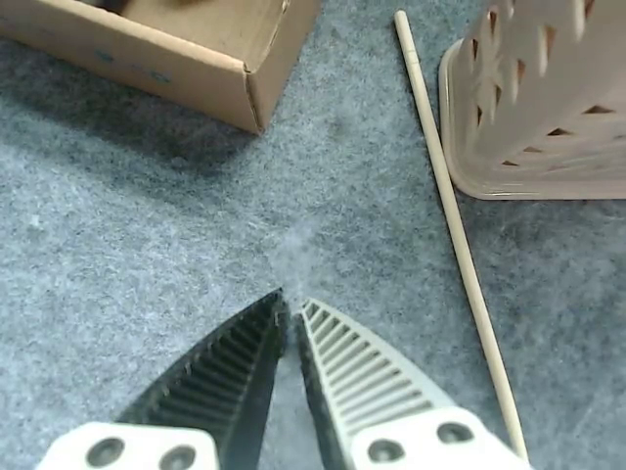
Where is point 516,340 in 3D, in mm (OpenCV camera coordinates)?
(81, 42, 177)

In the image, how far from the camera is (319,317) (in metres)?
0.13

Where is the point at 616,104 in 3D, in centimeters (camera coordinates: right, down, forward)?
(7.1, -3.0, 10.3)

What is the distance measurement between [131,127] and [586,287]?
20.0 cm

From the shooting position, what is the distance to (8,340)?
174 millimetres

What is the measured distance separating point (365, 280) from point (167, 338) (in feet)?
0.27

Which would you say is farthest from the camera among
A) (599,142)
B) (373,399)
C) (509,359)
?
(509,359)

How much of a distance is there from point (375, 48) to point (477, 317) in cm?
12.3

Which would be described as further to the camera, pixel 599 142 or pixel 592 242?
pixel 592 242

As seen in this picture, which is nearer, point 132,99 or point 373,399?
point 373,399

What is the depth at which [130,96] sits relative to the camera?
0.628 ft

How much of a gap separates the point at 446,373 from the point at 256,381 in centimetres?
10.0

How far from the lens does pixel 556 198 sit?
186 mm

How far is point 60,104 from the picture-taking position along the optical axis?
0.625 ft

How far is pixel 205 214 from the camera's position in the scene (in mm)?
183

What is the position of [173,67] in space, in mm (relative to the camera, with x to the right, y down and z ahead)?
(-48, -57, 152)

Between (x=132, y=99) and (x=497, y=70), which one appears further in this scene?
(x=132, y=99)

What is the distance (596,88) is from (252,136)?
0.13 metres

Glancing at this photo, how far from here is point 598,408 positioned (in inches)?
6.82

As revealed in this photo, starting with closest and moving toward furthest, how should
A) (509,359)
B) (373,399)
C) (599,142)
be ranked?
1. (373,399)
2. (599,142)
3. (509,359)

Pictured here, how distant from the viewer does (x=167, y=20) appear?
0.20 m

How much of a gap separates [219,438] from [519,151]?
0.392 feet

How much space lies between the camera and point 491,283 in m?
0.18
